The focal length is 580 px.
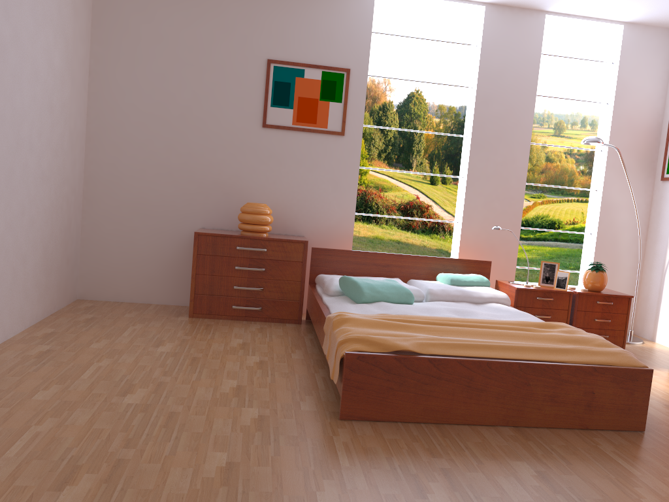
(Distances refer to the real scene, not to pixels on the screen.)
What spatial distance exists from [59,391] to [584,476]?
217 cm

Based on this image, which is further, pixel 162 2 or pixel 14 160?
pixel 162 2

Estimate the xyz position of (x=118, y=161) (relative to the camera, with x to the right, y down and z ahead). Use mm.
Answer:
(-1635, -675, 4387)

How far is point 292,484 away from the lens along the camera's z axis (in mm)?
1894

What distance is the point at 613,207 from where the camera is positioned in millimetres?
4915

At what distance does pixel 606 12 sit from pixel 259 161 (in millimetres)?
2990

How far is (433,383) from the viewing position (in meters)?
2.52

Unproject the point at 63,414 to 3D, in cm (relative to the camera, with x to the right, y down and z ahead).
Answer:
(-107, 64, 229)

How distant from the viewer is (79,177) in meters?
4.26

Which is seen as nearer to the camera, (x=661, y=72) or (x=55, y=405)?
(x=55, y=405)

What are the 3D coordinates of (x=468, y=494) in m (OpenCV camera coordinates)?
(0.45, 0.81, 1.93)

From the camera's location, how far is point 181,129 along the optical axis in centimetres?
442

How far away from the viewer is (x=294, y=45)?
446cm

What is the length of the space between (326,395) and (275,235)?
74.1 inches

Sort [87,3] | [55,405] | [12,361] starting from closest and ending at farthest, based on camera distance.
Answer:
1. [55,405]
2. [12,361]
3. [87,3]

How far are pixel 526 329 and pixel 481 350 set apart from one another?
0.57 metres

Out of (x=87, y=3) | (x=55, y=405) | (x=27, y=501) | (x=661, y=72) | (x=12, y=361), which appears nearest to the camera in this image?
(x=27, y=501)

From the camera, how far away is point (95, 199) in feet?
14.4

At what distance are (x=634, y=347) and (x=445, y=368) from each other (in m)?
2.72

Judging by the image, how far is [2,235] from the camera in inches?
121

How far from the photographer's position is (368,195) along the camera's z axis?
6755 millimetres

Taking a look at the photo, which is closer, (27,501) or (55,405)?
(27,501)

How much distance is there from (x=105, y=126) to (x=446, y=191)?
393cm
